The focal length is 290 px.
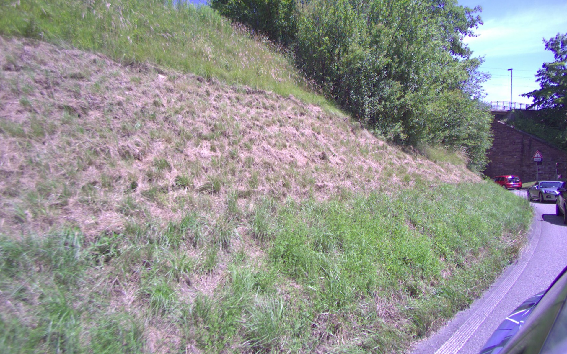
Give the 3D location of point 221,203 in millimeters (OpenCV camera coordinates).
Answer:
(-672, 334, 3380)

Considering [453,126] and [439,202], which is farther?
[453,126]

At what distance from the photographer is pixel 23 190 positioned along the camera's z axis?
246 cm

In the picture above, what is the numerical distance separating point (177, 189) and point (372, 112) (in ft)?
23.2

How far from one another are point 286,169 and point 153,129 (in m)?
2.00

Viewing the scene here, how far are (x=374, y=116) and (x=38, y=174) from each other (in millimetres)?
8751

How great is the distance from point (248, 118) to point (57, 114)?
306cm

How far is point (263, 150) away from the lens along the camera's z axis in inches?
193

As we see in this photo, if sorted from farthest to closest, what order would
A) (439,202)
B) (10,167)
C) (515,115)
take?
(515,115) > (439,202) > (10,167)

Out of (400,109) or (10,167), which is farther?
(400,109)

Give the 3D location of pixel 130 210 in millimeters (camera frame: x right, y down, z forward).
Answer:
(-1391, 330, 2741)

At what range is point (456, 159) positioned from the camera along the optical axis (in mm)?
12490

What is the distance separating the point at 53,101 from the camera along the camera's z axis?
3.75 metres

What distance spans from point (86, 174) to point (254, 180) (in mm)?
1882

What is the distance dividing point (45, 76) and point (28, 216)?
2790 mm

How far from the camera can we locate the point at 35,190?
2483 mm

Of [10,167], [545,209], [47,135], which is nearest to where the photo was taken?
[10,167]

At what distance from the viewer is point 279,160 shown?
15.8 feet

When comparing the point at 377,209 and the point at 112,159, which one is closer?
the point at 112,159

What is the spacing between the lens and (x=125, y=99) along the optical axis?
4.49 metres

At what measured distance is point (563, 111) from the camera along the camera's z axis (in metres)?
34.4

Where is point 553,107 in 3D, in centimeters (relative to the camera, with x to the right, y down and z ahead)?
(3250, -755, 3481)

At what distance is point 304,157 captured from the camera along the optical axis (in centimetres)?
535
